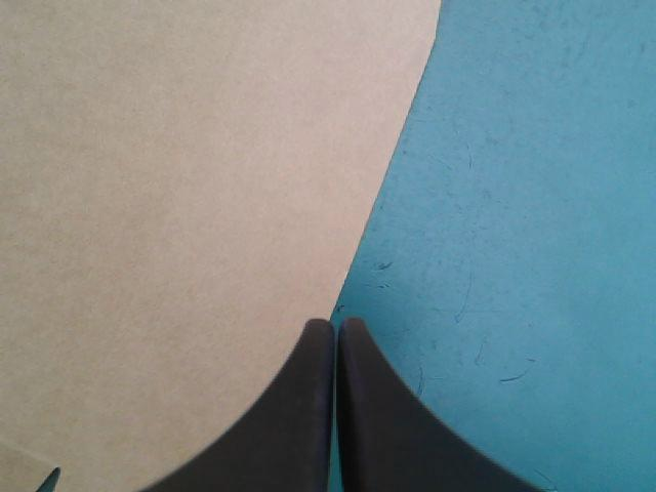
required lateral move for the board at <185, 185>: left
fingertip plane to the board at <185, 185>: 5.9 in
